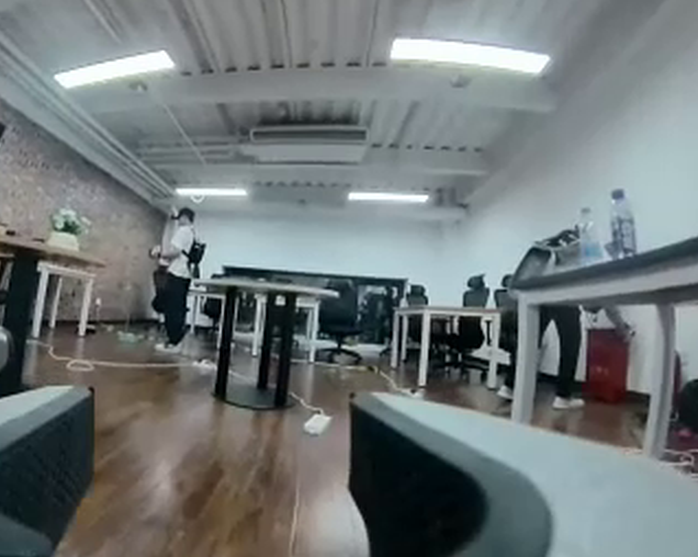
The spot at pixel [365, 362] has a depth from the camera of 15.2 feet.
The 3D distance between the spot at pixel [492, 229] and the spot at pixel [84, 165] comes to 19.2 feet.
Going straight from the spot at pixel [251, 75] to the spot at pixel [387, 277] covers 12.5 feet.
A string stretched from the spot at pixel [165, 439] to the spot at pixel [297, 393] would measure 4.5 feet.
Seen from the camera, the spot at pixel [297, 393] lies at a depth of 8.2 feet.
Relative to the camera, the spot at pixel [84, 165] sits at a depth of 10.4 feet.
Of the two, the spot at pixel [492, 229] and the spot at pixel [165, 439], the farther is the spot at pixel [492, 229].
